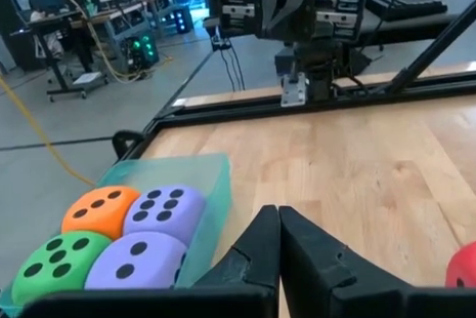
A graduated filter darkens the photo progressively toward its top edge. Which of the green die at (53, 272) or the orange die at (96, 212) gets darkened more?
[1] the green die
[2] the orange die

2

A card covers exactly one half of the image, right or left. Which half must it be if the green die at (53, 272) is showing?
[1] right
[2] left

1

